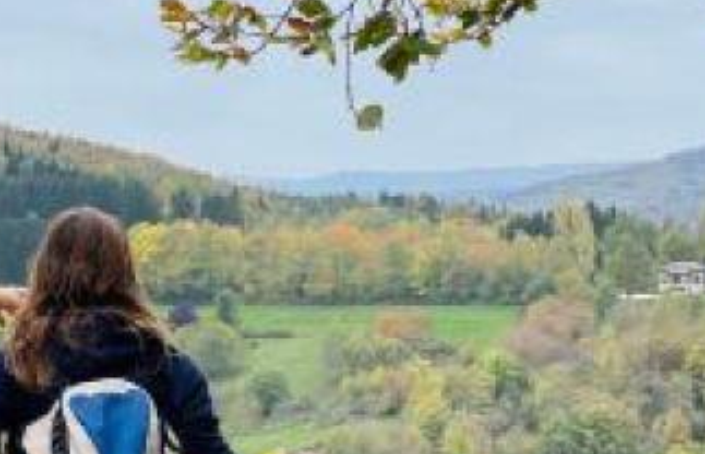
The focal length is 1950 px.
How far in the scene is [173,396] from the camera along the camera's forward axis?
14.6 feet

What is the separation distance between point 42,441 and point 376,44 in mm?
1253

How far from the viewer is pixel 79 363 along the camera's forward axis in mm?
4393

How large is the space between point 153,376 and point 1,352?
0.36 meters

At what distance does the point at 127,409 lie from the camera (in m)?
4.33

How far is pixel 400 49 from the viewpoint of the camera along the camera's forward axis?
4708 mm

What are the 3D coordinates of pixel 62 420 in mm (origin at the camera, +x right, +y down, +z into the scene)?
(-650, 433, 4332)

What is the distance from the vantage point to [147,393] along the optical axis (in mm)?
4385

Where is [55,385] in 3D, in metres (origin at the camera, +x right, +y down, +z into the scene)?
(-0.67, 0.36, 4.39)

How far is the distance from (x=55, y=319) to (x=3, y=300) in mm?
761

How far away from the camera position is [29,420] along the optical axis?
4.45m

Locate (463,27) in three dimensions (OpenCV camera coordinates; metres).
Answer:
(0.32, -0.57, 5.55)

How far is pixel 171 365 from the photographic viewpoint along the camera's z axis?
4459mm

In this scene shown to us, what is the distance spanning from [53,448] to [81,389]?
0.48 feet

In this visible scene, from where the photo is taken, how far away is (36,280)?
14.7ft

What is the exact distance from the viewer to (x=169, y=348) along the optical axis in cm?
447
